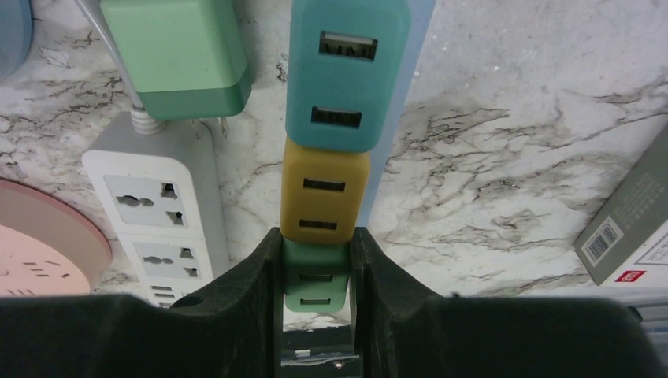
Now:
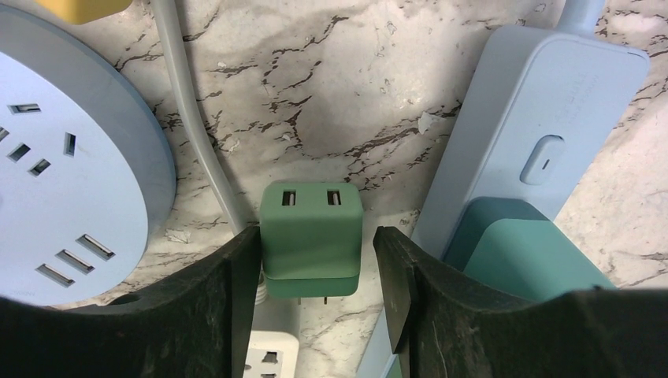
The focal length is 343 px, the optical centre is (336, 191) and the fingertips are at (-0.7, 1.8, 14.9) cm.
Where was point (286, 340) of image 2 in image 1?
[177, 169]
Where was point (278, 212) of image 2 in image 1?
[120, 3]
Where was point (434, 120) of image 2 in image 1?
out of view
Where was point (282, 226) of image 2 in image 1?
[127, 18]
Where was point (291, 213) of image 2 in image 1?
[134, 3]
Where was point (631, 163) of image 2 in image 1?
out of view
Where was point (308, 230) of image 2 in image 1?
[156, 17]
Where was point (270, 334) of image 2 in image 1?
[156, 159]
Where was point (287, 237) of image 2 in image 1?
[137, 28]
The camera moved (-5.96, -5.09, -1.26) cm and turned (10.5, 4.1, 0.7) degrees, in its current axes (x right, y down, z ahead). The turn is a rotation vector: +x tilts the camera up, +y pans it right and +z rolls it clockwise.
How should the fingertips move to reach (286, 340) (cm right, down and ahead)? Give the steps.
Same point in image 1: (177, 169)
Lens distortion: small
With the camera's turn undone = (177, 169) rotated by (-10.5, -4.1, -0.7) degrees = (145, 235)
Parallax in x = 145 - 286 = -141 px
Pixels from centre = 145 - 336 = -191 px
Depth = (focal length · move right - pixels from centre · move ahead) / parallax = (343 · (-5.96) - (-191) · (-1.26)) / (-141) = (-2044.28 - 240.66) / (-141) = -2284.94 / (-141) = 16.2 cm
Right of the camera = (x - centre x) · depth / focal length = (286 - 336) · 16.2 / 343 = -2.4 cm
Down from the camera = (y - centre y) · depth / focal length = (340 - 191) · 16.2 / 343 = 7.0 cm
From the fingertips = (right, down, depth) - fingertips = (-2.4, 7.0, 16.2) - (-0.7, 1.8, 14.9) = (-1.7, 5.2, 1.3) cm
Would closing now pinch that exact spot? no
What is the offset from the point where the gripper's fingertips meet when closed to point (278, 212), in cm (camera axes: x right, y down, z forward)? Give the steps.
Same point in image 1: (120, 3)
Lens distortion: small
With the camera's turn undone = (120, 3) rotated by (-10.5, -4.1, -0.7) degrees = (101, 74)
Parallax in x = 101 - 278 = -177 px
Pixels from centre = 101 - 336 = -235 px
Depth = (focal length · move right - pixels from centre · move ahead) / parallax = (343 · (-5.96) - (-235) · (-1.26)) / (-177) = (-2044.28 - 296.1) / (-177) = -2340.38 / (-177) = 13.2 cm
Right of the camera = (x - centre x) · depth / focal length = (278 - 336) · 13.2 / 343 = -2.2 cm
Down from the camera = (y - centre y) · depth / focal length = (212 - 191) · 13.2 / 343 = 0.8 cm
From the fingertips = (right, down, depth) - fingertips = (-2.2, 0.8, 13.2) - (-0.7, 1.8, 14.9) = (-1.5, -1.0, -1.7) cm
Would closing now pinch that exact spot? no
